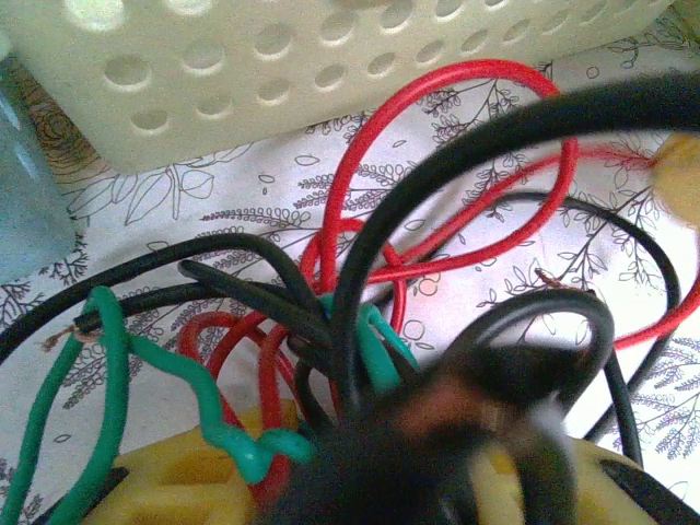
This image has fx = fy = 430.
Work out how far pixel 479,260 is from the camera's viewpoint.
[A] 11.7 centimetres [B] 7.4 centimetres [C] 4.7 centimetres
=> [A] 11.7 centimetres
camera distance: pixel 159,466 less than pixel 191,200?
[A] Yes [B] No
=> [A] Yes
At what distance from the camera does pixel 155,57 appear?
[A] 7.9 centimetres [B] 27.6 centimetres [C] 12.0 centimetres [D] 18.2 centimetres
=> [A] 7.9 centimetres
Is pixel 189,440 more than 20 centimetres from where the picture was taken?
[A] Yes [B] No
=> [B] No
